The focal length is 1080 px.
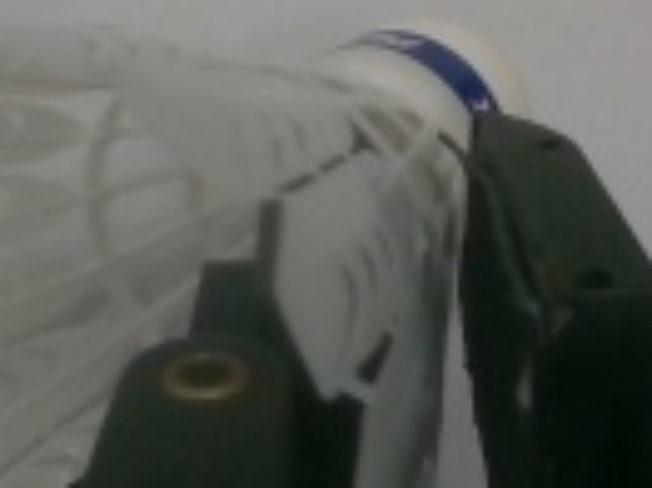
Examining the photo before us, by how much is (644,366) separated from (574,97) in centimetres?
8.6

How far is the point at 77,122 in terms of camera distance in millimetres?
117

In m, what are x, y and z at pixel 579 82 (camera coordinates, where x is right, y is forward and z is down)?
(0.037, 0.158, -0.024)

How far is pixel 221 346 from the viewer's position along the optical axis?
0.242ft

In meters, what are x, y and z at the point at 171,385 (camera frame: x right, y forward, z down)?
(-0.010, 0.070, 0.009)

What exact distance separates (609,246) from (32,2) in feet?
0.275

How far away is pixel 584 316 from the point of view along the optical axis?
0.075 meters

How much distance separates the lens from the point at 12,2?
13.3 cm

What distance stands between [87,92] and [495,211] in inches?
2.02

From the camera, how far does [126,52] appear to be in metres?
0.124

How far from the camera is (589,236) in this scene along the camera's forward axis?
0.084 meters

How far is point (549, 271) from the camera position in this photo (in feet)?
0.260

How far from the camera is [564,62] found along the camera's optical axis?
0.521 ft

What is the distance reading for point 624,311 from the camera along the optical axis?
7.5cm

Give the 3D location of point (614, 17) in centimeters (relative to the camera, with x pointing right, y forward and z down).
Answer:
(4.5, 16.6, -3.5)

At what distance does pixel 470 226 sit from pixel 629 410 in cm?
2.4
